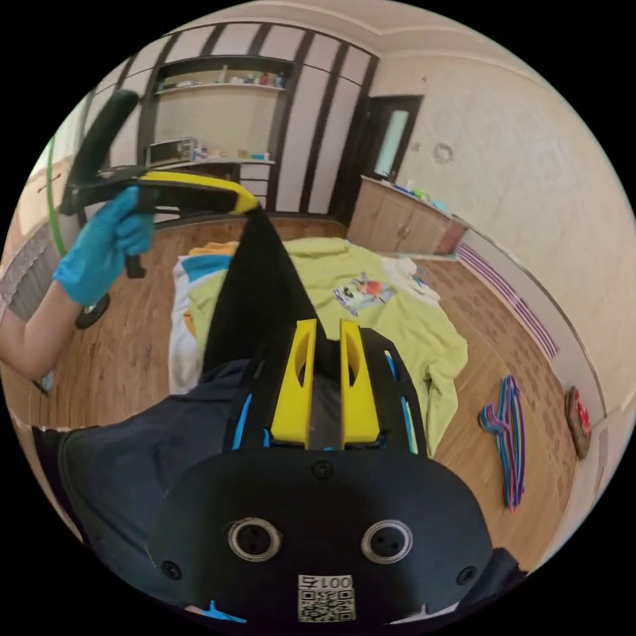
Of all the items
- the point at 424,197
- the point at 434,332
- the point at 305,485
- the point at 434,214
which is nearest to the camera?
the point at 305,485

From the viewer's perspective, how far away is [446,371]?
40.1 cm

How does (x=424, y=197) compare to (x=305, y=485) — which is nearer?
(x=305, y=485)

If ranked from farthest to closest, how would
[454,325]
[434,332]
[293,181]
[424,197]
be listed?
[293,181], [424,197], [454,325], [434,332]

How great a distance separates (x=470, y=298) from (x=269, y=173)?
2.86 meters

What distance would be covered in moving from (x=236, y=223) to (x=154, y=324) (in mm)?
1897

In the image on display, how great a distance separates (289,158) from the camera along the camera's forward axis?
2.07 metres

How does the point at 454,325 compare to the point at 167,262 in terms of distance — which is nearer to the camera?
the point at 454,325

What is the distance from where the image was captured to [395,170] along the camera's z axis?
1.92m

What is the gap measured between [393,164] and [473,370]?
2753 millimetres

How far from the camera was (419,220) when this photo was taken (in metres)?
1.45

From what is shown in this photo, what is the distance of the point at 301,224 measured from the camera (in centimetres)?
265.8

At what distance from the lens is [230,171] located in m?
1.90

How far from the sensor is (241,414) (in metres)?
0.06

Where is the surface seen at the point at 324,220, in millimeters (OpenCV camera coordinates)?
(88, -1802, 3021)

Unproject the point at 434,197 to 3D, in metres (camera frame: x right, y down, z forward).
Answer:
(1.318, -1.424, 1.612)

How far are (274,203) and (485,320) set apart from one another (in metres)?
3.00

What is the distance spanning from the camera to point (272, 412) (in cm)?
6.5

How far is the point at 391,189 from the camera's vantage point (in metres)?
1.58

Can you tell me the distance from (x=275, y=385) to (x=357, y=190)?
3242 mm

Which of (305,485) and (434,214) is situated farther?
(434,214)

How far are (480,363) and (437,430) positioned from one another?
1.561 feet

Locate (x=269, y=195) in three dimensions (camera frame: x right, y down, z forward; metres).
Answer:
(-0.768, -1.910, 2.388)
